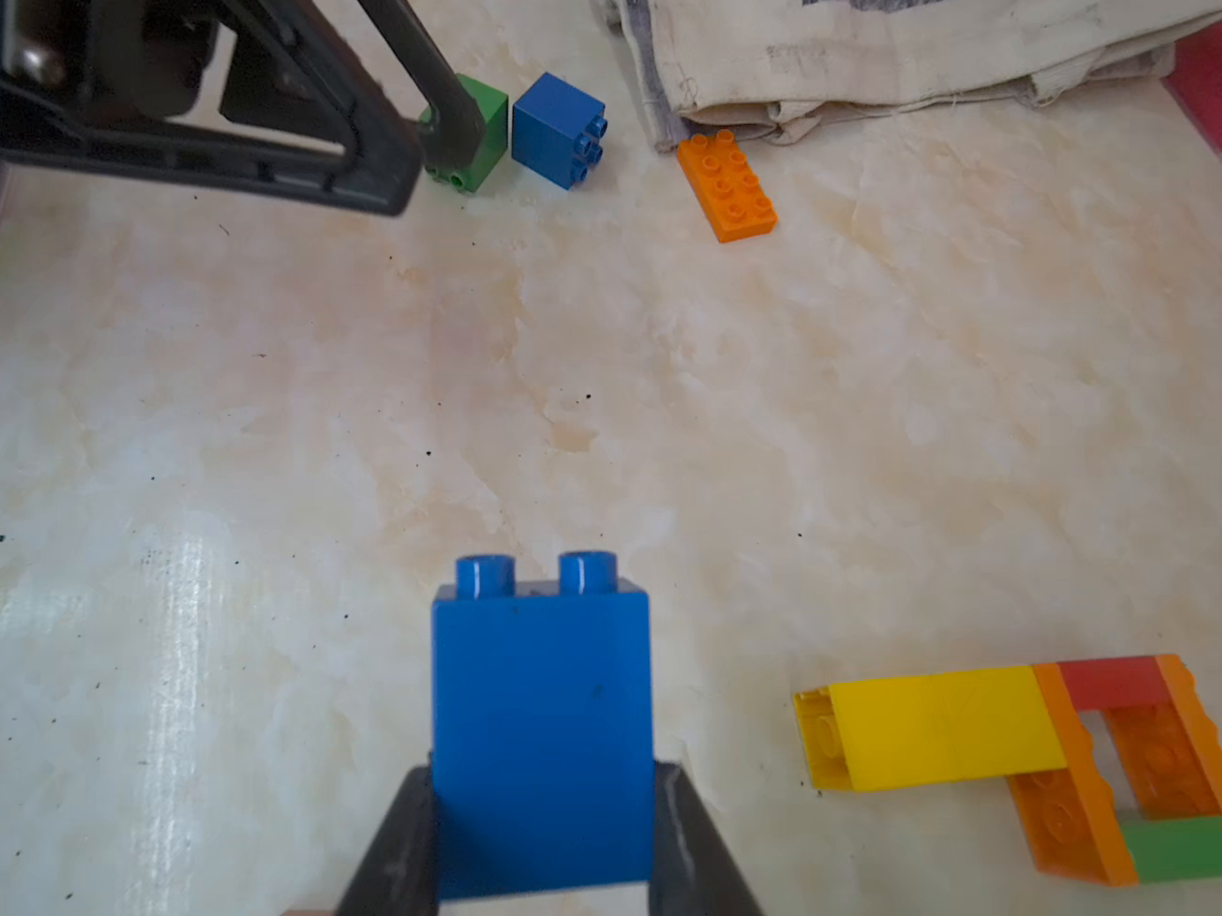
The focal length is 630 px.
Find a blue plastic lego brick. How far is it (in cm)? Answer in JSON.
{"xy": [542, 648], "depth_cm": 9.2}
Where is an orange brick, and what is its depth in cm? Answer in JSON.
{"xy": [729, 190], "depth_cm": 33.8}
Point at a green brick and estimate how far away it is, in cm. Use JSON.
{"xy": [1182, 847], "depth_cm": 20.7}
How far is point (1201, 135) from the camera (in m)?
0.426
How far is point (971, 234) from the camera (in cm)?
35.5
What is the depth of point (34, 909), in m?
0.205
